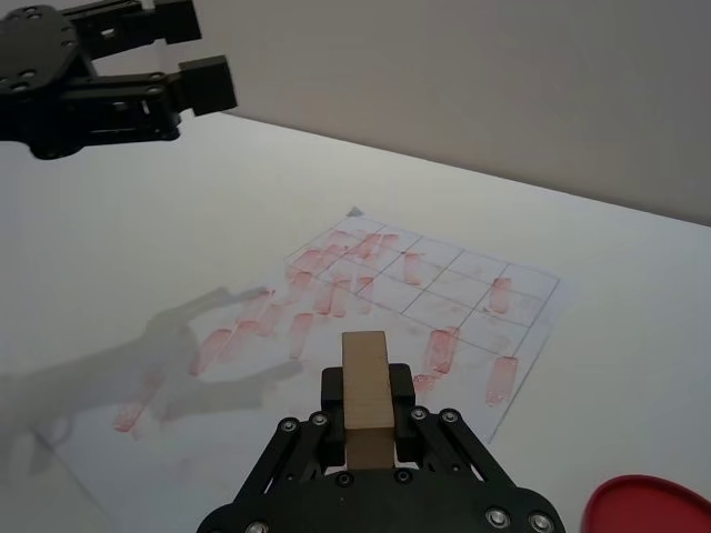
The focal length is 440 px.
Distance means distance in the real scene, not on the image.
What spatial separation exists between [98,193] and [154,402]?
0.33 metres

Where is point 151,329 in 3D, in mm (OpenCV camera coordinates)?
(-137, 42, 295)

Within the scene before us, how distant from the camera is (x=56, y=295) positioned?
33.1 centimetres

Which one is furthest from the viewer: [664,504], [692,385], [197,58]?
[197,58]

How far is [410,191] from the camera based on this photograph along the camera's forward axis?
1.465 ft

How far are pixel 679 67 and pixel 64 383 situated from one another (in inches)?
18.94

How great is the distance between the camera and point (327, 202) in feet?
1.43

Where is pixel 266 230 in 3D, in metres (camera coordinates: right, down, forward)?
(-0.080, -0.033, 0.399)

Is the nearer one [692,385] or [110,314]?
[692,385]

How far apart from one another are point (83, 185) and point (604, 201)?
0.56m

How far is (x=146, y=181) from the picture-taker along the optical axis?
1.651 ft

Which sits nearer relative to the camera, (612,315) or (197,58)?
(612,315)

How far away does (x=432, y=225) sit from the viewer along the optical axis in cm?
39.0

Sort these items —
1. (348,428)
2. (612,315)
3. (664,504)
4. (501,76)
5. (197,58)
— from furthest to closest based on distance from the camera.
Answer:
(197,58) > (501,76) > (612,315) > (664,504) > (348,428)

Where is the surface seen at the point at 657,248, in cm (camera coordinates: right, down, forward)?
(24.0, -1.5, 34.3)

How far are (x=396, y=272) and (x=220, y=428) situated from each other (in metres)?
0.17

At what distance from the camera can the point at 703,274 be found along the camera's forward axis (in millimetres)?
314

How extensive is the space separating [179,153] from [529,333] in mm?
492

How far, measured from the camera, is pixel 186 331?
291 millimetres

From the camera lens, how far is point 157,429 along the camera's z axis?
9.05 inches

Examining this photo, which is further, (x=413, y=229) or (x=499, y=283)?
(x=413, y=229)

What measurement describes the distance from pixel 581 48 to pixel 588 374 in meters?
0.28

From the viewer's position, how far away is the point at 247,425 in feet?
0.75
